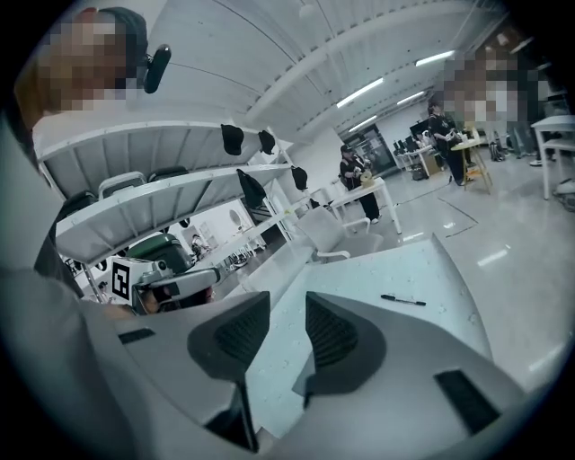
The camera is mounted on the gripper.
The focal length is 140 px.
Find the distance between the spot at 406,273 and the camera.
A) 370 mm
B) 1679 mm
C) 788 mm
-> A)
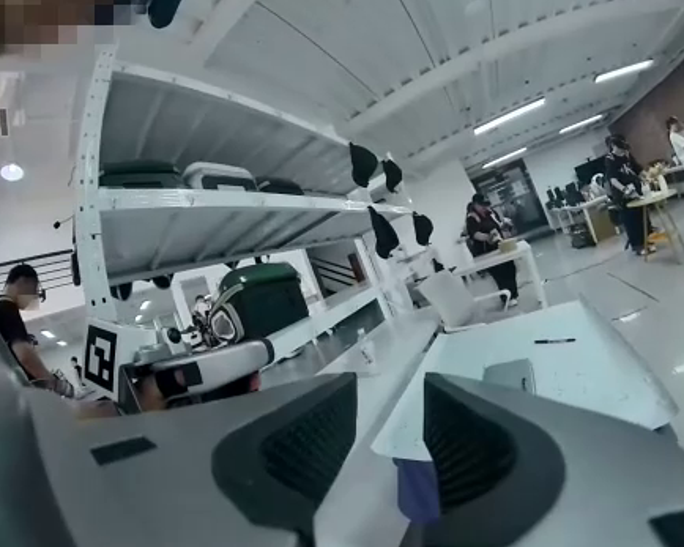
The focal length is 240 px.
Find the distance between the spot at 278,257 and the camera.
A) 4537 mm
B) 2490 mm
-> A)
